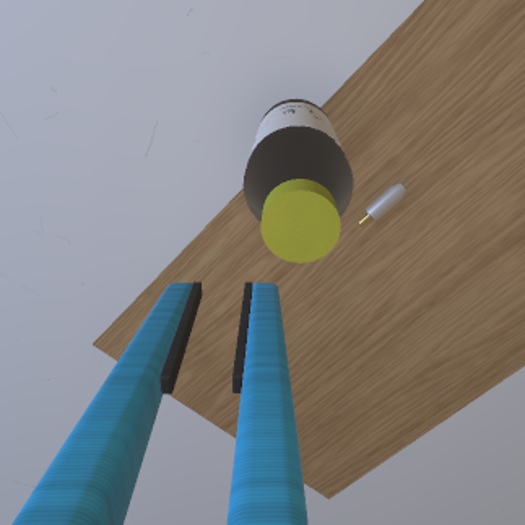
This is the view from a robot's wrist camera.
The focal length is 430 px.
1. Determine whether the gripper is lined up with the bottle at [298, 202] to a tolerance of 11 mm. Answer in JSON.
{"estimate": false}
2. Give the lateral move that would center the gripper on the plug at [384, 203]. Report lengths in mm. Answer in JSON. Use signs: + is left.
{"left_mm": -91}
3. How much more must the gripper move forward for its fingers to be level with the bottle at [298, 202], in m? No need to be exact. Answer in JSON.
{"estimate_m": 0.04}
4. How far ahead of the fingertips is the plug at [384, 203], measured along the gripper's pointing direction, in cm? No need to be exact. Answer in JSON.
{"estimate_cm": 18}
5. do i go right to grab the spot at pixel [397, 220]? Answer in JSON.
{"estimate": true}
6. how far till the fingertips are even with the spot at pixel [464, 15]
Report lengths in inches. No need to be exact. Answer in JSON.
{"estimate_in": 7}
